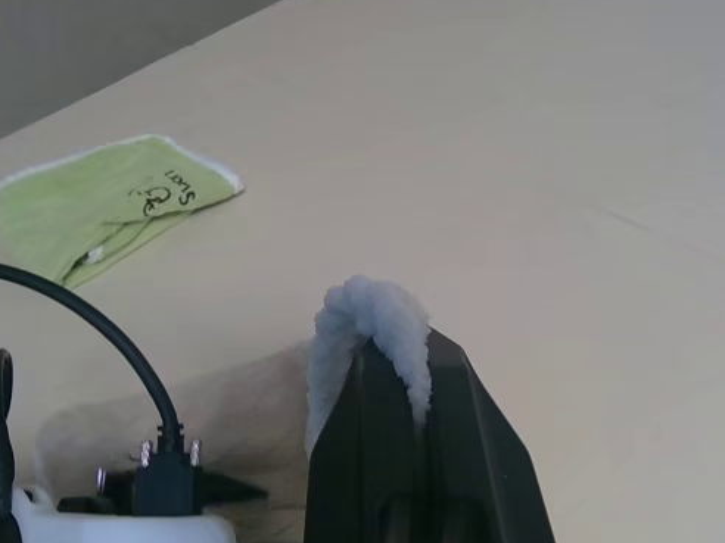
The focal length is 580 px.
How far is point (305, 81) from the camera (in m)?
0.613
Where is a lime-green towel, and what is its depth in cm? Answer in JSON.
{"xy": [68, 215], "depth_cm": 45.2}
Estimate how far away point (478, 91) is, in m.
0.549
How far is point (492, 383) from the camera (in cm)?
34.1
